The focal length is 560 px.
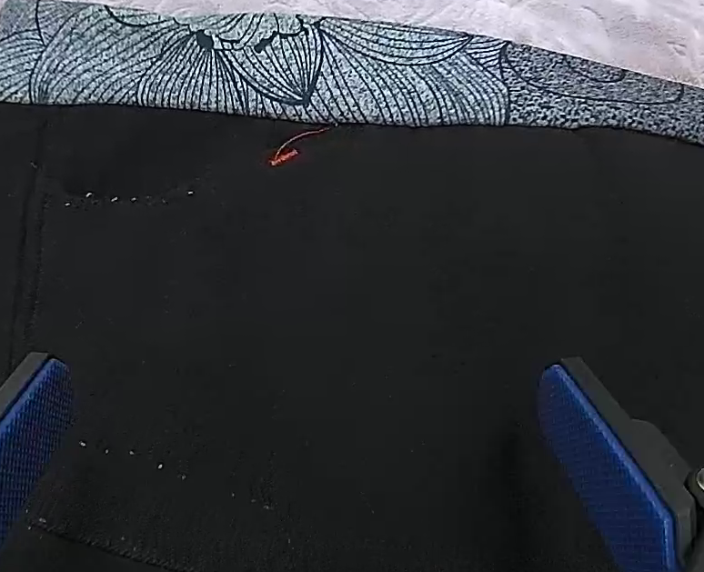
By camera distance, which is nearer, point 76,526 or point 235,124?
point 76,526

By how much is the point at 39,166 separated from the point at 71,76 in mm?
35

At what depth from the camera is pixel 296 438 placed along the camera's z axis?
5.39 inches

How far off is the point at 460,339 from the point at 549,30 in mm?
138

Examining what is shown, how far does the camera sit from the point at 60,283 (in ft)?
0.51

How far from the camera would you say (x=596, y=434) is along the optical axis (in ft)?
0.30

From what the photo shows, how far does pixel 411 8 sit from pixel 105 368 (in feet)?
0.56

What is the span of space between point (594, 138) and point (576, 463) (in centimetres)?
10.8

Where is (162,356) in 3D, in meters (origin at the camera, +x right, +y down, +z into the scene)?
(-0.051, 0.020, 0.146)

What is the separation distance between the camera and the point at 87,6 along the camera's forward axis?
178 mm

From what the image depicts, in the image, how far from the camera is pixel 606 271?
5.87 inches

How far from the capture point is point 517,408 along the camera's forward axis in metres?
0.14

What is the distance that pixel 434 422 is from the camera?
13.8 cm

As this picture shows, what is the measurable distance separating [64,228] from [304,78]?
9.2 cm

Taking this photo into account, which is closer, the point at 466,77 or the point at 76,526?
the point at 76,526

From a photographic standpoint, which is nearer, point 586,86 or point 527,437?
point 527,437

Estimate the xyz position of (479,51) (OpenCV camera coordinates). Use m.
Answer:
(0.046, -0.079, 0.179)

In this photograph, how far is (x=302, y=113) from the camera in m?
0.17

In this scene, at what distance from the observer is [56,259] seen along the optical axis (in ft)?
0.52

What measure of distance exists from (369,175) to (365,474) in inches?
3.32

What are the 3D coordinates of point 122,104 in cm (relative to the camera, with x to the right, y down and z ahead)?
(-7.7, -6.0, 17.2)
